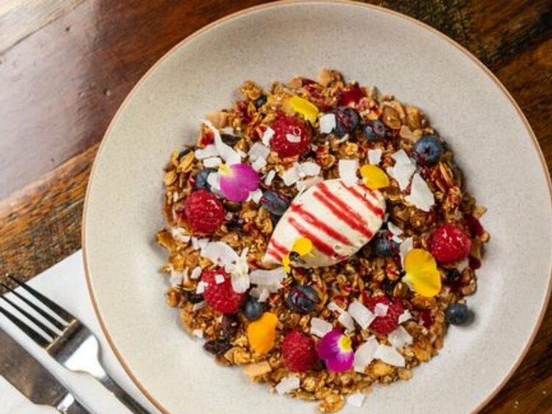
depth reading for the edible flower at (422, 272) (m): 0.600
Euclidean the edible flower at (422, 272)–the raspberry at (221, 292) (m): 0.100
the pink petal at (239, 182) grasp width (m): 0.020
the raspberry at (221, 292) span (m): 0.025
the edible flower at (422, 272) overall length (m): 0.025
